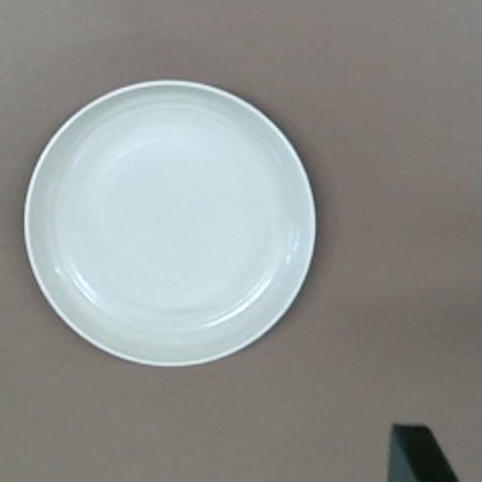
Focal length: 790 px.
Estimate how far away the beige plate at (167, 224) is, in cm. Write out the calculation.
Real size ~ 20.1 cm
Edge pixels: (25, 224), (316, 224)
Size in pixels = 316 - 25 = 291 px
Distance from the camera = focal length * real size / size in pixels = 790 * 20.1 / 291 = 54.6 cm
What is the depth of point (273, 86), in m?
0.548
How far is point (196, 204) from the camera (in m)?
0.554
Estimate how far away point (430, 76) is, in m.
0.544
